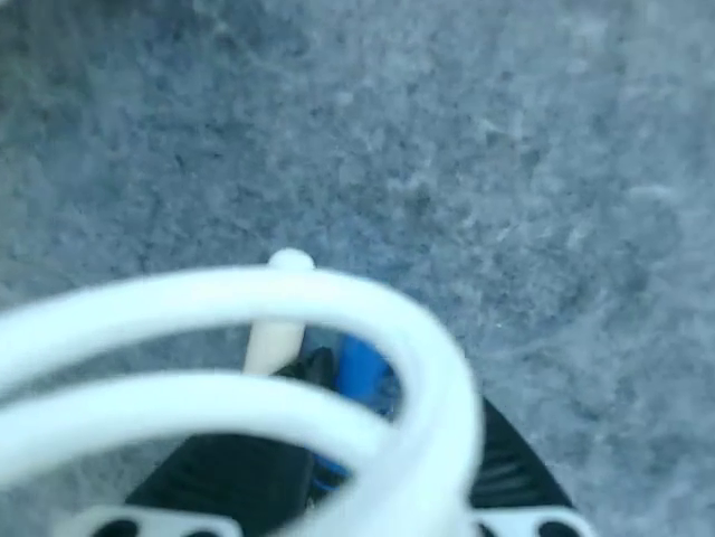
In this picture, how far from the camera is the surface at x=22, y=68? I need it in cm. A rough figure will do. I'd say 13 cm.
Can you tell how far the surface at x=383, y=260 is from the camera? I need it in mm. Approximately 122 mm.
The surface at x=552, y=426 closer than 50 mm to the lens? No
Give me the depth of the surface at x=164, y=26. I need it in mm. Depth: 124 mm.
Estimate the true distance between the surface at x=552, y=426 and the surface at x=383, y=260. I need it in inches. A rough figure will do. I get 2 in.
